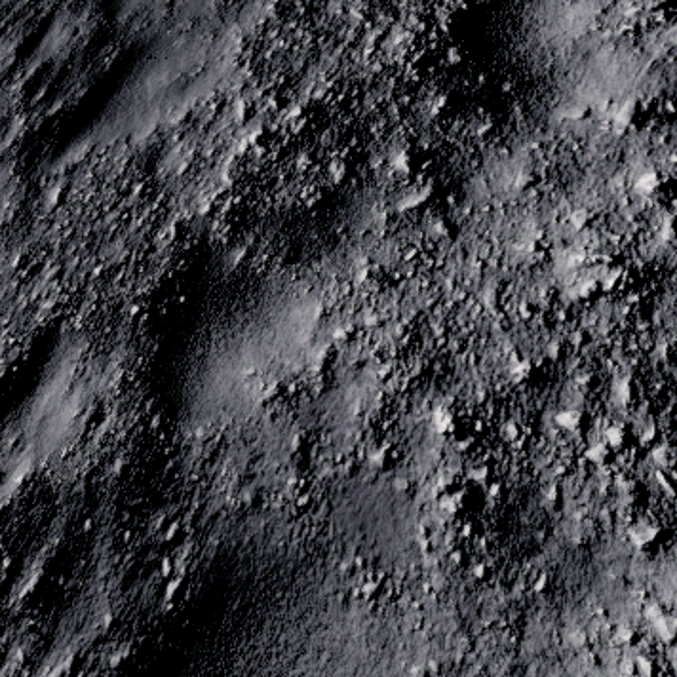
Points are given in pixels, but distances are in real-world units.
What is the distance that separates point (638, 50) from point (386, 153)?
1182mm

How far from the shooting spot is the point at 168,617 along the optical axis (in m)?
2.60

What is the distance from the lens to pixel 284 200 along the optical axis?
3274mm

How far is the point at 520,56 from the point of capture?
304cm

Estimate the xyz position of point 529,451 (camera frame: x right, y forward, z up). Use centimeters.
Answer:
(63, 233, -36)

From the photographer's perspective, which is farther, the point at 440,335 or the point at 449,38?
the point at 449,38

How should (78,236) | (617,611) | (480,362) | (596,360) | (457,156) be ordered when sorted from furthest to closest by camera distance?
(78,236)
(457,156)
(480,362)
(596,360)
(617,611)

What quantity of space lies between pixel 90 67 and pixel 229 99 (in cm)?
192

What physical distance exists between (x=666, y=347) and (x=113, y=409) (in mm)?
2449

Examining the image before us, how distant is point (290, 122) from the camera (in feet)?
11.5

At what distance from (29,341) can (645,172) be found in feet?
11.1

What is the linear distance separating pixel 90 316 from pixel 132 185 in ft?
3.25

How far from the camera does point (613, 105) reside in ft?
8.96

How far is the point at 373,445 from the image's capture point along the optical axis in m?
2.55

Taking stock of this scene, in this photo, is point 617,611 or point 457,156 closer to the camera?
point 617,611

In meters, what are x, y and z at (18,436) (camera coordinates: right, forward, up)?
(-1.81, 3.33, -0.55)

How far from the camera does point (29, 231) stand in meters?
4.16

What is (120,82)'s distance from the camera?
451 cm

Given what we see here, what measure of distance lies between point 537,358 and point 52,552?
235cm

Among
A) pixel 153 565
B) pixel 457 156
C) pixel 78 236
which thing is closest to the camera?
pixel 153 565

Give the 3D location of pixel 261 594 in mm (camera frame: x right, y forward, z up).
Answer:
(-315, 2493, -943)

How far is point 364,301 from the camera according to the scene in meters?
2.83
